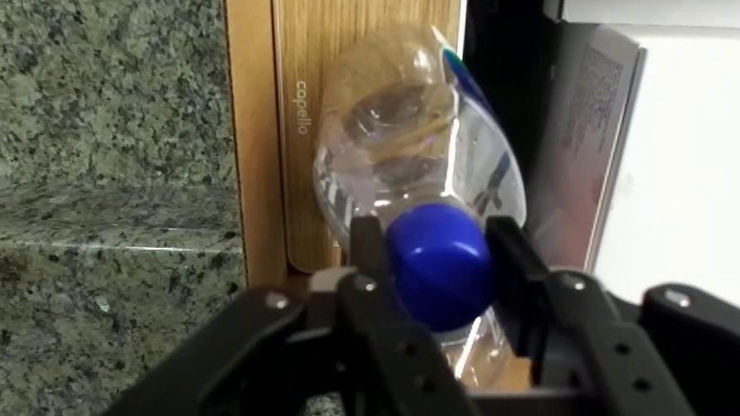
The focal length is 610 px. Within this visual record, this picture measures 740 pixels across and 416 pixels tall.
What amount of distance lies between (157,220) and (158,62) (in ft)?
0.425

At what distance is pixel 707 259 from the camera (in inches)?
11.57

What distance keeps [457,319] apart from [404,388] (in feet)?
0.238

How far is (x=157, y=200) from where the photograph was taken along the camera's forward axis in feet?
1.639

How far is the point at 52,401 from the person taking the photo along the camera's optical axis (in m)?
0.484

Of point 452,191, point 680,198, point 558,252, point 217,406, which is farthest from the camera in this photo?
point 558,252

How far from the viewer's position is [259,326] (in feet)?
0.365

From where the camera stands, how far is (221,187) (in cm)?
52.9

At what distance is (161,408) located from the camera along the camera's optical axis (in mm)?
90

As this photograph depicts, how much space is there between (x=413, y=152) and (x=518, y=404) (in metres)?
0.105

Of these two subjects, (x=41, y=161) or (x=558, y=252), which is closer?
(x=558, y=252)

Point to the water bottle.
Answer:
[422, 142]

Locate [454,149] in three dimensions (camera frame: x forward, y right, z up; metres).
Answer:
(0.187, 0.025, 0.018)

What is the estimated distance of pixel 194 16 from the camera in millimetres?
465

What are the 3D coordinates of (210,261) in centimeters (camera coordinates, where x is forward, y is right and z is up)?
(42.5, -11.3, -3.8)

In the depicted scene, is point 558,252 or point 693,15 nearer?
point 693,15

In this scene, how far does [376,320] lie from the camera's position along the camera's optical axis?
115mm

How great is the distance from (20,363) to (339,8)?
38.3 centimetres
